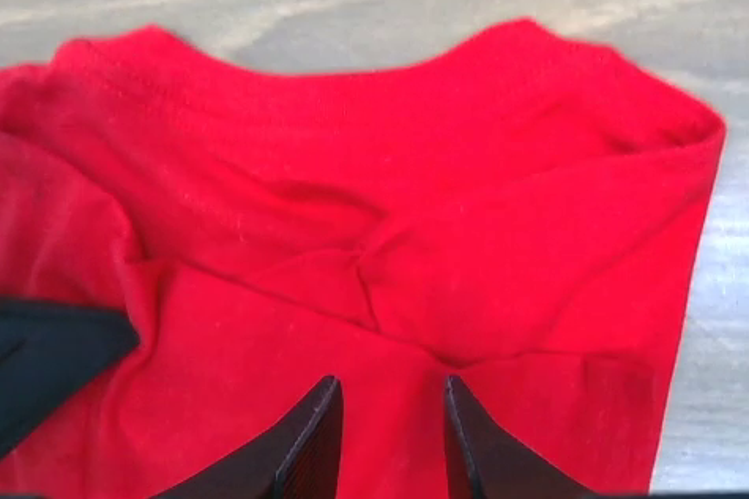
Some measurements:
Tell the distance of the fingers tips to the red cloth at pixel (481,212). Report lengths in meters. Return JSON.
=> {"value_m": 0.071}
